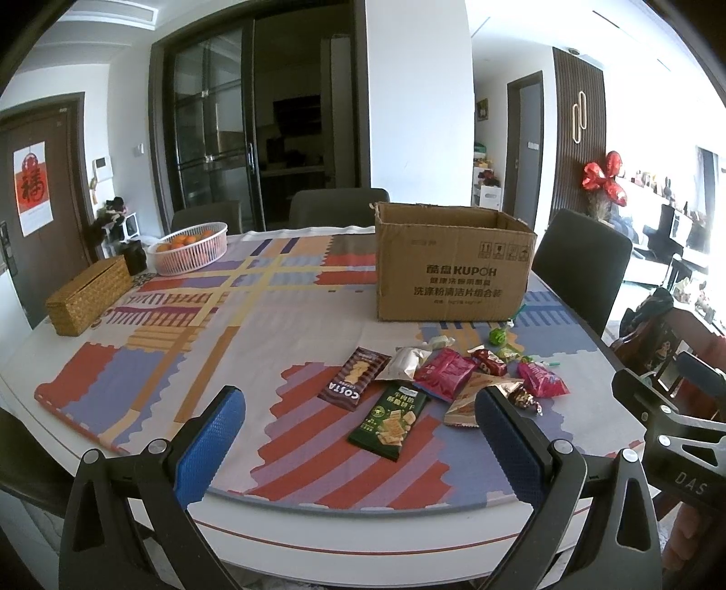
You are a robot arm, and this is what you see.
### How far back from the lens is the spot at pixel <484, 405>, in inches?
3.7

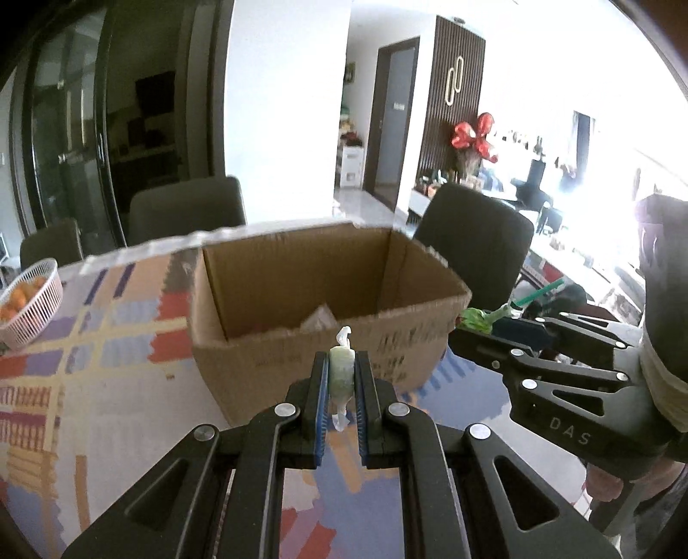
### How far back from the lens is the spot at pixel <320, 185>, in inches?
54.7

